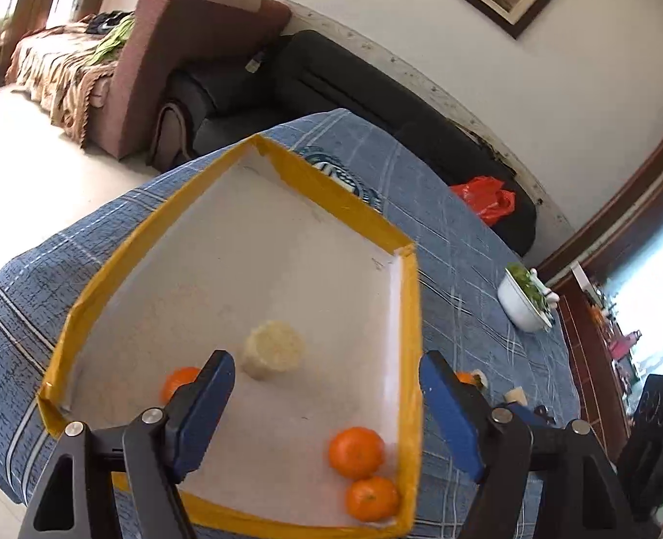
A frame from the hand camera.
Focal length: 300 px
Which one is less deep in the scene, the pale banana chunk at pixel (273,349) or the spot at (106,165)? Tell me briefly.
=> The pale banana chunk at pixel (273,349) sits closer.
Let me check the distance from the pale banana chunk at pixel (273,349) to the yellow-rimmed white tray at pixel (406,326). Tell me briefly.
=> Approximately 14.9 cm.
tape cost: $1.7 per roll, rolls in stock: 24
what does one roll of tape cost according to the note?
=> one roll of tape costs $1.7.
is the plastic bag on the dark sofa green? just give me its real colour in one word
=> red
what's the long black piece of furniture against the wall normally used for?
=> it's a sofa, so it's normally used for sitting or lounging on.
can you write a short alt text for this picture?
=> a robot gripper hovers over a shallow tray with round orange items and a pale chunk, on a cloth-covered table in a living room.
